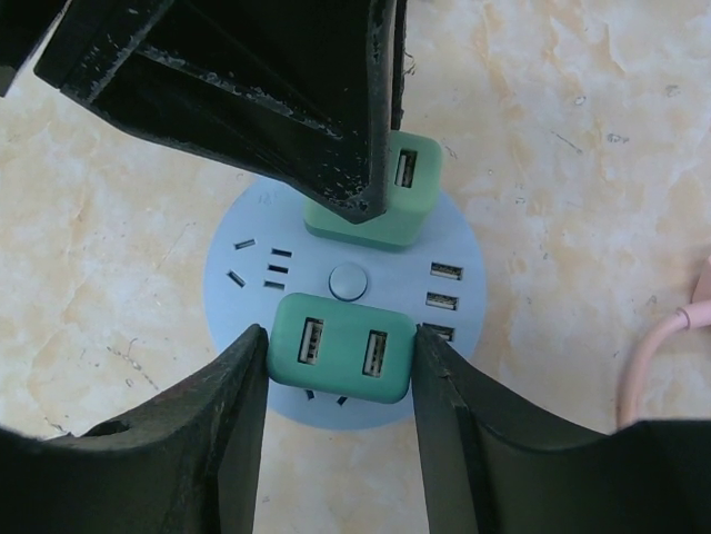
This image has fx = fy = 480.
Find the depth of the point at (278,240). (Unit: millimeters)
181 mm.
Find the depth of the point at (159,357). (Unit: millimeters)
211 mm.
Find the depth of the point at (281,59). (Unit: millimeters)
90 mm.
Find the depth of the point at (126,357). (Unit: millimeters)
210 mm.
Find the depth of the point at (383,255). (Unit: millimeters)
180 mm.
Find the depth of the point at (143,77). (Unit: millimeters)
95 mm.
